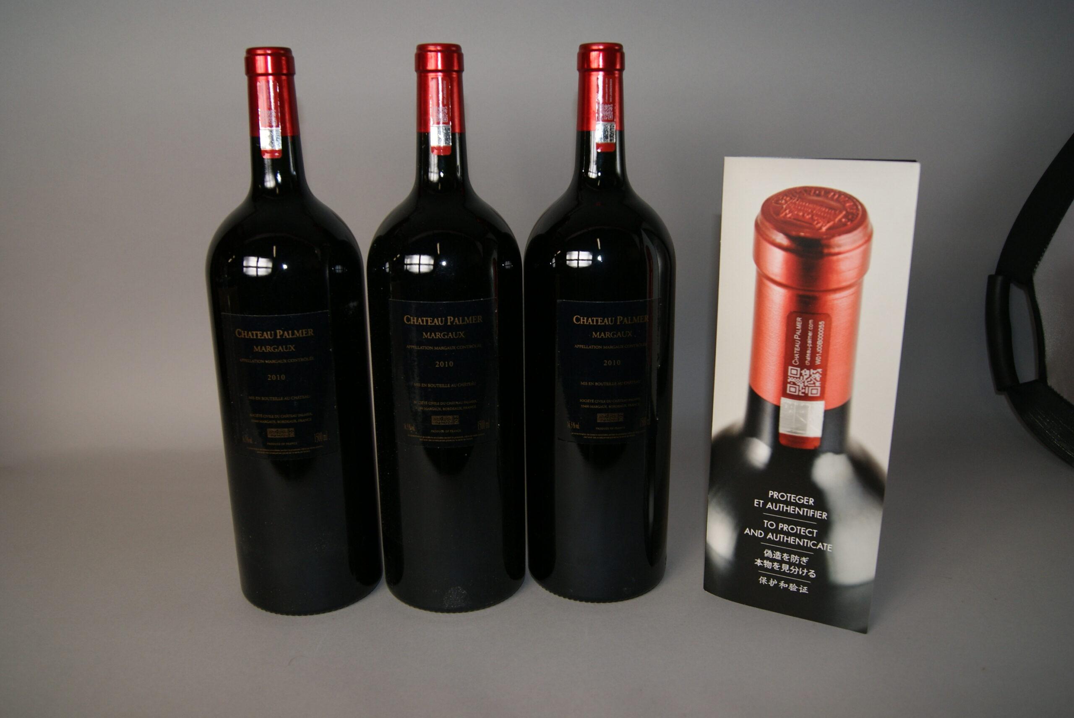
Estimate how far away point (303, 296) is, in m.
0.483
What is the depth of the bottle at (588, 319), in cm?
53.9
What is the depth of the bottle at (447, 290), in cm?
52.9
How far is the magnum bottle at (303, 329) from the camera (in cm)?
53.3
